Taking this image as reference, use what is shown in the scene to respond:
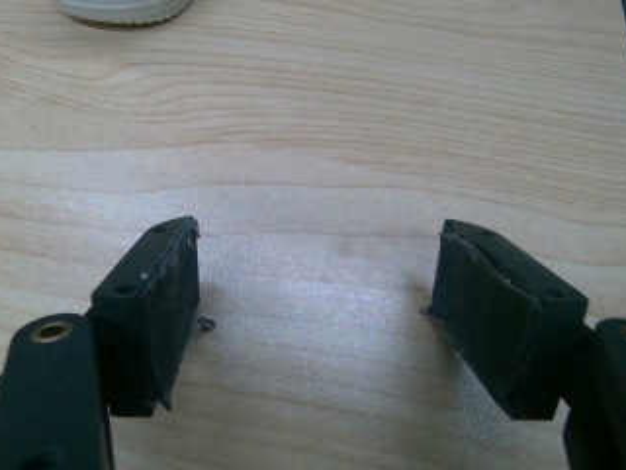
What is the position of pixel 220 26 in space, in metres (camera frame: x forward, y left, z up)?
(0.157, 0.035, 0.079)

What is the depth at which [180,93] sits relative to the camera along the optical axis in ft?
0.46

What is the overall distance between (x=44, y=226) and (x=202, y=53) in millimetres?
81

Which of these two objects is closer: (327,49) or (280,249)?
(280,249)

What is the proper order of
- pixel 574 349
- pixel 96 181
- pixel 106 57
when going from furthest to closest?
pixel 106 57, pixel 96 181, pixel 574 349

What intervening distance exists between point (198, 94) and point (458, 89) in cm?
8.8

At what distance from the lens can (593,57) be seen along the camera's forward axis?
6.33 inches

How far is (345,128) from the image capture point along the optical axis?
137mm

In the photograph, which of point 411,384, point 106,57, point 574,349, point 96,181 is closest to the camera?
point 574,349

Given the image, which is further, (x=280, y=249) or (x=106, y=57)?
(x=106, y=57)

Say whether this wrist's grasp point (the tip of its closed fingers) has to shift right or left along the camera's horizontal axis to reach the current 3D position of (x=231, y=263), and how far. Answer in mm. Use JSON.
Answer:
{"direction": "left", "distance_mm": 22}

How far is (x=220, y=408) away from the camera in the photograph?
0.09m

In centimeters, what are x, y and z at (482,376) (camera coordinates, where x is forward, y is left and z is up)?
(7.8, -3.0, -2.6)

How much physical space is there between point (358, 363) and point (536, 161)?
85mm

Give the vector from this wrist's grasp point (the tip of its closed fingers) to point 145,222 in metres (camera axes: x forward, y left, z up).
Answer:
(0.002, 0.047, 0.010)

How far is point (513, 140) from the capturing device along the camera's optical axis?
139mm

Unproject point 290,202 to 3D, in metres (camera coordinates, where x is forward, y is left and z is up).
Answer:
(0.122, 0.007, 0.009)

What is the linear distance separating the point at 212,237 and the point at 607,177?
119 mm

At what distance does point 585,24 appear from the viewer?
0.17m

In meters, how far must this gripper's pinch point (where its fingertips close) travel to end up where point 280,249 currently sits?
0.01

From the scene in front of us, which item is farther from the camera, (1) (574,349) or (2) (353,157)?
(2) (353,157)

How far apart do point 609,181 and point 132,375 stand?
5.55 inches

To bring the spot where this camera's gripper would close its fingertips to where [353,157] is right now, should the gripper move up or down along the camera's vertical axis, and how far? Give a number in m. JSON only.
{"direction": "up", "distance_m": 0.030}

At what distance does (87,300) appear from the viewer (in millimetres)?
103

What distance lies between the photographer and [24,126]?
0.13 m

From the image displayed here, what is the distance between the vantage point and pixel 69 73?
0.14m

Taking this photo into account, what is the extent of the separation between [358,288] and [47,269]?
0.266 ft
